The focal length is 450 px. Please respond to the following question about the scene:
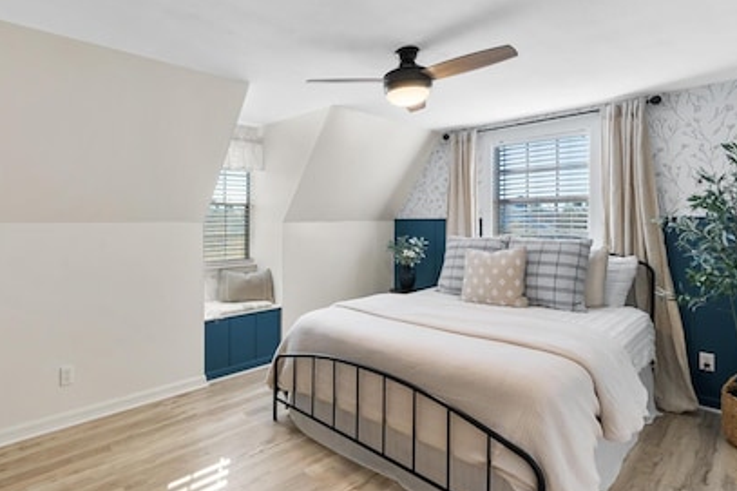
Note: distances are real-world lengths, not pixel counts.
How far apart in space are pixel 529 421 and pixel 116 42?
2620 millimetres

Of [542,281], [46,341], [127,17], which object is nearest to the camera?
[127,17]

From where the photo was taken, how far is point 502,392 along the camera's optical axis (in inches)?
77.6

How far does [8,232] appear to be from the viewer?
2474 millimetres

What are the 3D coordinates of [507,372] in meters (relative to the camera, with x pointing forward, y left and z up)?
(2.02, -0.56, -0.53)

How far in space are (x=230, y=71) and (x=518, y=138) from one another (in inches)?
109

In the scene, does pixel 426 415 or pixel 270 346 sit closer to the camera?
pixel 426 415

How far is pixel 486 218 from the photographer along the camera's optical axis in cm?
462

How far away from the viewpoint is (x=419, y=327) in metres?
2.68

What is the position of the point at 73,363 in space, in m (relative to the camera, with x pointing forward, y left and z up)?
(2.77, 1.97, -0.79)

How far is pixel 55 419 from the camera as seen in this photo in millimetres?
2681

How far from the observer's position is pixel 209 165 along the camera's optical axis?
3209 mm

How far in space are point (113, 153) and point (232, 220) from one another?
1.74 meters

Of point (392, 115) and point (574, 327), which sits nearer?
point (574, 327)

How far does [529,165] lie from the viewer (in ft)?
14.4

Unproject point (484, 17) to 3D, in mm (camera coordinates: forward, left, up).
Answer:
(2206, -519, 1072)

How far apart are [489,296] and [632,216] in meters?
1.27

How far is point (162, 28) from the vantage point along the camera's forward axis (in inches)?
81.7

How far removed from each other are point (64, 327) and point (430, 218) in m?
3.65

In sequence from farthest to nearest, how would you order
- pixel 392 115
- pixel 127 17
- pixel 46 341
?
pixel 392 115, pixel 46 341, pixel 127 17

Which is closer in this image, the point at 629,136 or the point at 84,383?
the point at 84,383

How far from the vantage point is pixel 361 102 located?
3.61 meters

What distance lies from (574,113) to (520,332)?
2.35 meters
